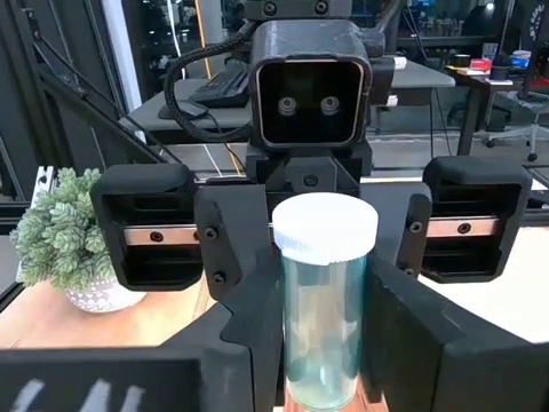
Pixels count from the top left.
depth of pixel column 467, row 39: 290.4 cm
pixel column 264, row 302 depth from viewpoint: 7.4 cm
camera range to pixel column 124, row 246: 15.9 cm
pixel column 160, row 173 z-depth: 15.0 cm
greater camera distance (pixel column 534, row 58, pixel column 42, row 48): pixel column 534, row 58
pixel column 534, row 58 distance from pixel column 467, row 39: 131.2 cm
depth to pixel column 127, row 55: 296.1 cm
